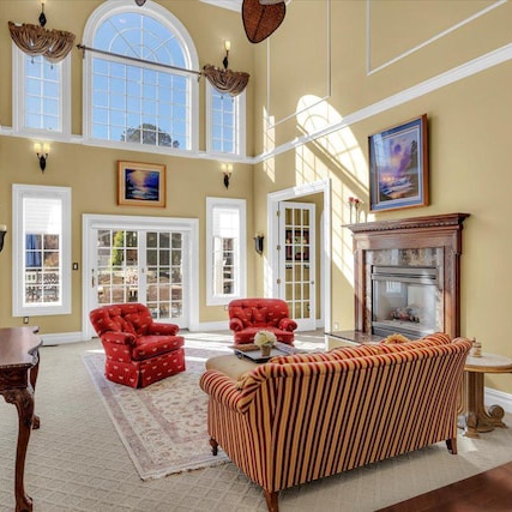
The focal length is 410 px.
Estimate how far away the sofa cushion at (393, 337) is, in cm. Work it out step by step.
Opposite edges: (381, 340), (409, 340)
Physical size ≈ 21.7 cm
Size in pixels = 409 − 381 = 28 px
Distance = focal length × physical size / size in pixels = 410 × 21.7 / 28 = 317.8 cm
